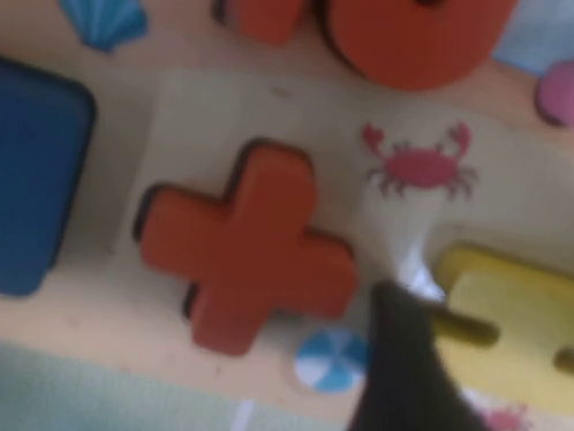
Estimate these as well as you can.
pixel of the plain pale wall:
can't see any plain pale wall
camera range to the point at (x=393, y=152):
4.5 inches
